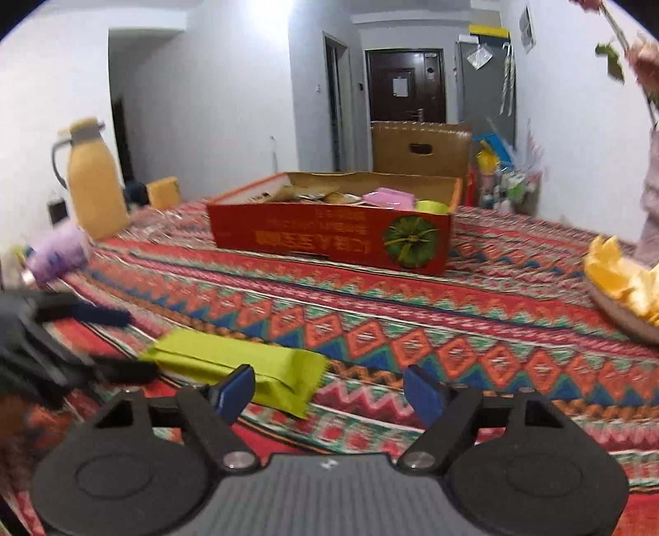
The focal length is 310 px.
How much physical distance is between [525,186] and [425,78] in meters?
3.194

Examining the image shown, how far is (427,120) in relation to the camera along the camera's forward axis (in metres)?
3.796

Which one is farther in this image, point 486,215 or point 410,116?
point 410,116

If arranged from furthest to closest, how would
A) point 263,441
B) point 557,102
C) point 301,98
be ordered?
point 301,98, point 557,102, point 263,441

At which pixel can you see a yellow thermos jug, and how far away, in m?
(97, 194), 0.534 m

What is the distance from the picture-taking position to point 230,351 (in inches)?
7.93

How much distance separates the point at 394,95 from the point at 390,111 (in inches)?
11.22

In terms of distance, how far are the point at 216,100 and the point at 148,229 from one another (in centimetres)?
290.9

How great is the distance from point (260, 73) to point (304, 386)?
3.082 meters

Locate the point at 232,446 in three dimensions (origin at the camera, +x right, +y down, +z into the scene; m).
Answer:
(-0.022, 0.033, 0.060)

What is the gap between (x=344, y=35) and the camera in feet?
9.639

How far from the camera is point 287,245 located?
36.9 centimetres

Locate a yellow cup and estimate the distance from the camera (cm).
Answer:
(164,192), 73.0 cm

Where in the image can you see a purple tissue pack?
(60, 258)

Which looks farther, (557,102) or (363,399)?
(557,102)

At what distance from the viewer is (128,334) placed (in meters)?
0.257

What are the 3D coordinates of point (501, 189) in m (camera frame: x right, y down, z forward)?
(1.076, -0.685, 1.634)

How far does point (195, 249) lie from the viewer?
434 millimetres

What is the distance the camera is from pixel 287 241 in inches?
14.42

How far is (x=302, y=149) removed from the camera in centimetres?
270.0
